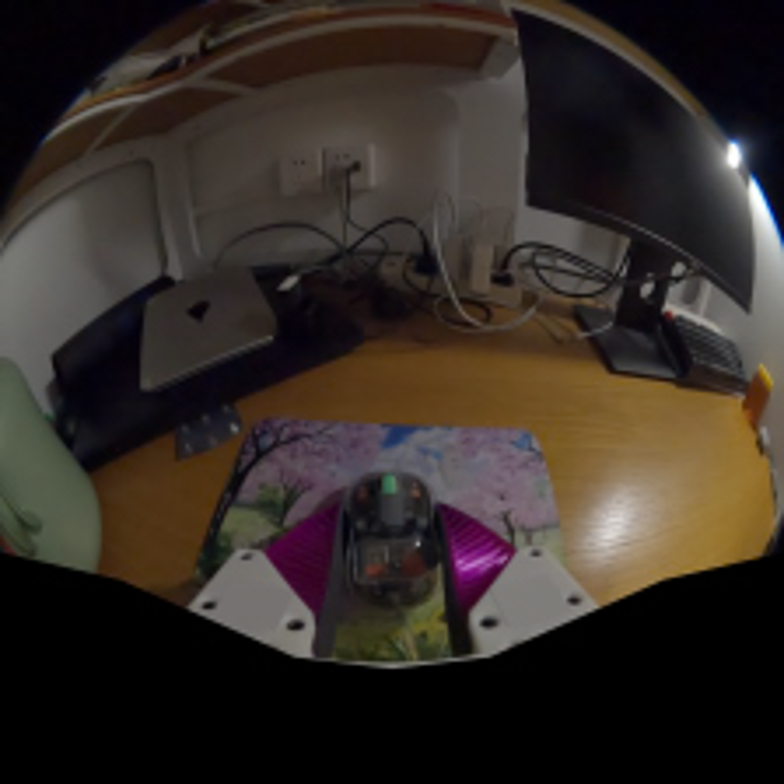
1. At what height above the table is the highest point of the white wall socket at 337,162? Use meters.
approx. 0.253m
